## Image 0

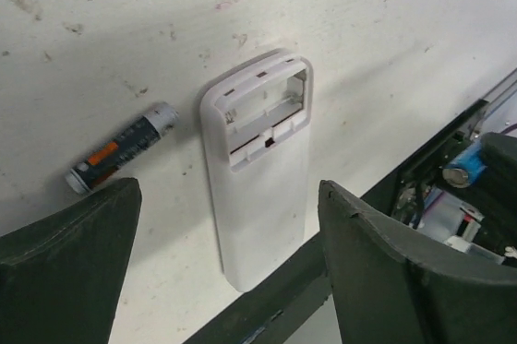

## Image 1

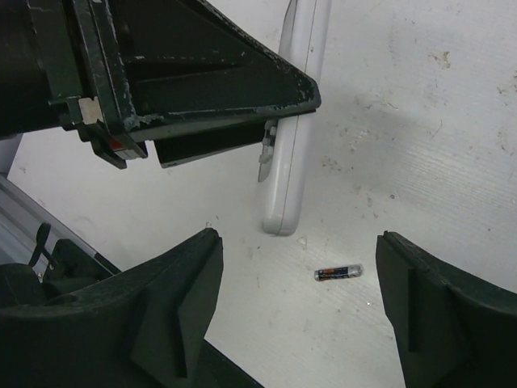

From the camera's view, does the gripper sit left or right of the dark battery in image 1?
left
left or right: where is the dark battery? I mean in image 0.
left
